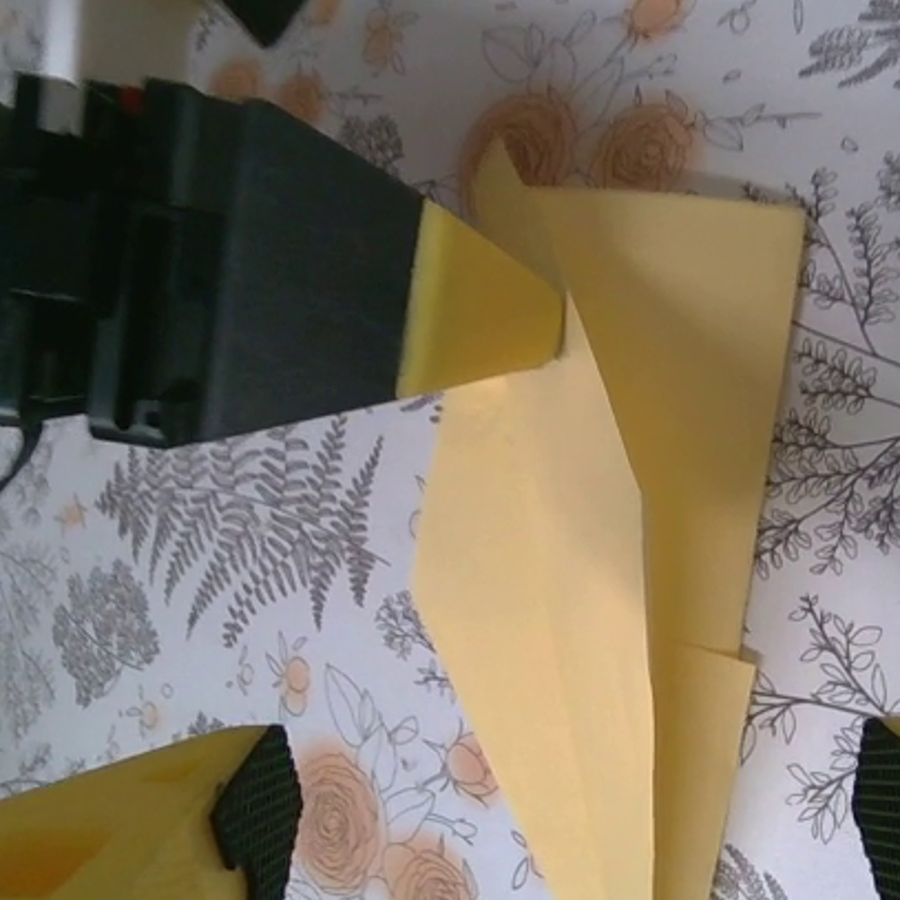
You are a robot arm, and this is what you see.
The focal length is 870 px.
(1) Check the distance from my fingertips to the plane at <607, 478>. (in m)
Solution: 0.104 meters
